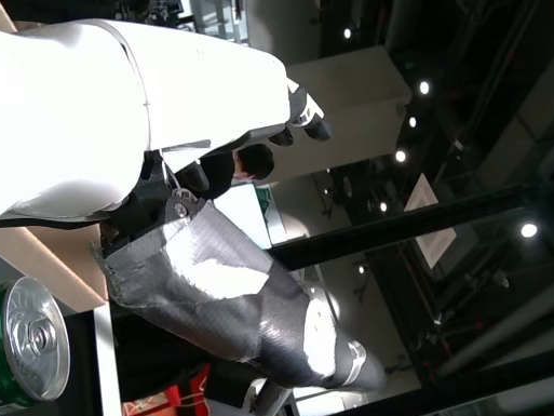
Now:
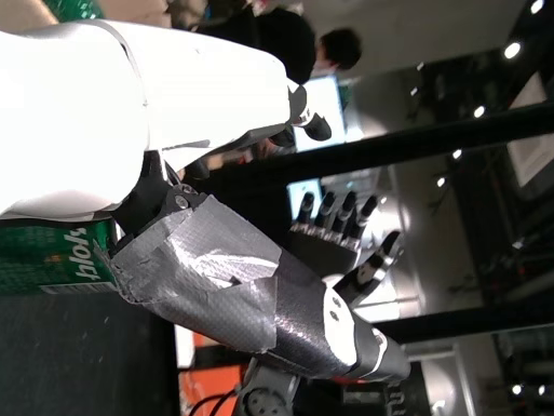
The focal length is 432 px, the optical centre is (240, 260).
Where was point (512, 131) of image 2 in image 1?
[403, 231]
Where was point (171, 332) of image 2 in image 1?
out of view
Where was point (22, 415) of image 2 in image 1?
out of view
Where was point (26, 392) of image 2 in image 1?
out of view
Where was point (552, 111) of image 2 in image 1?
[431, 214]
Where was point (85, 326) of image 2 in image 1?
out of view
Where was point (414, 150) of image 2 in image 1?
[325, 253]
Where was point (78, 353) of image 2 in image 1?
out of view
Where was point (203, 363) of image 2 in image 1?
out of view
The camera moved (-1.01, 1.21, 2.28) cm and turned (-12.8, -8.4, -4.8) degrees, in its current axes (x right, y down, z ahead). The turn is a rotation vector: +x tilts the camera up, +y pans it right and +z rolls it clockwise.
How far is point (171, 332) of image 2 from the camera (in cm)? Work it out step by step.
In image 1: out of view, so can't triangulate
Estimated depth ≈ 54.9 cm
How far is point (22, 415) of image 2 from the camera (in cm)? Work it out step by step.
In image 1: out of view, so can't triangulate
Estimated depth ≈ 28.2 cm
